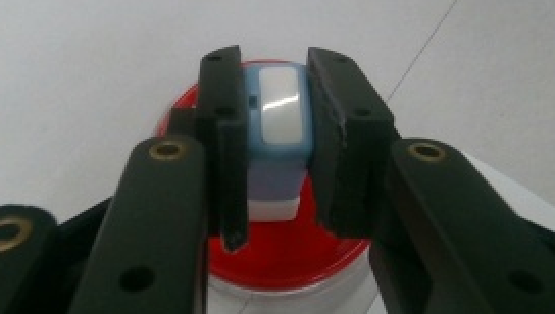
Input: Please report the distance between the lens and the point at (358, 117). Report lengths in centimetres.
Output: 8.4
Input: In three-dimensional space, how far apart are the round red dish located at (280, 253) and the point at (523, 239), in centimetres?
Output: 7.7
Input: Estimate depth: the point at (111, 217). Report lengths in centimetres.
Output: 6.2
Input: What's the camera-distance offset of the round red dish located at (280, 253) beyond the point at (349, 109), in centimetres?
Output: 4.5
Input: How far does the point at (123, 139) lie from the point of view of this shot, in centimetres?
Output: 15.5
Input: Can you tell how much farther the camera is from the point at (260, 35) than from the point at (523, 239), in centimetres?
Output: 11.2
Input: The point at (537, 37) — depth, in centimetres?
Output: 18.1
